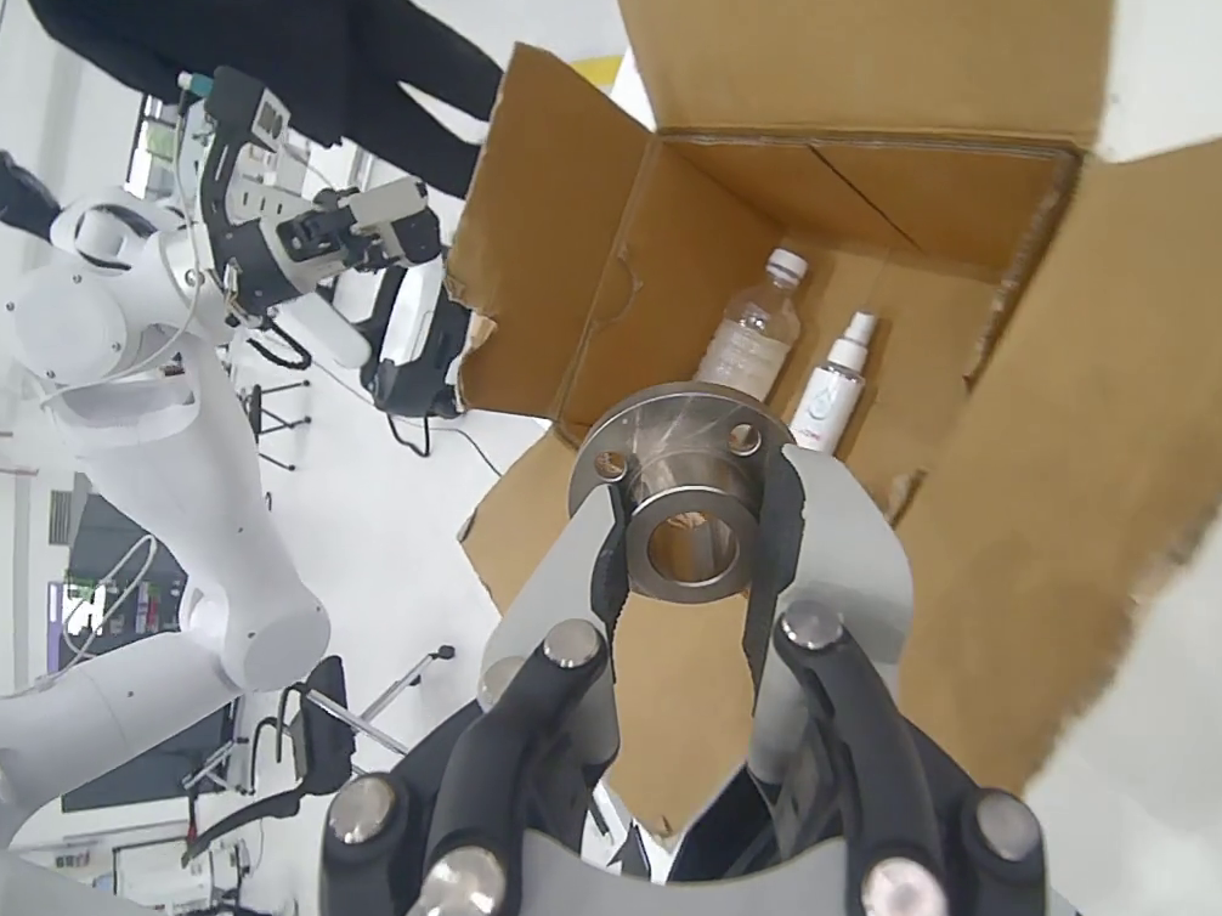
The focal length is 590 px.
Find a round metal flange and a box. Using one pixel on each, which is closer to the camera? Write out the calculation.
Round metal flange: pixel (684, 452), depth ≈ 13.3 cm
Box: pixel (872, 68), depth ≈ 24.7 cm
Depths: 13.3 < 24.7
Closer: round metal flange
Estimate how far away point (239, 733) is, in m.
4.695
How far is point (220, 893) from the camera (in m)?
3.696
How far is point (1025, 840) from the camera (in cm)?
6.5
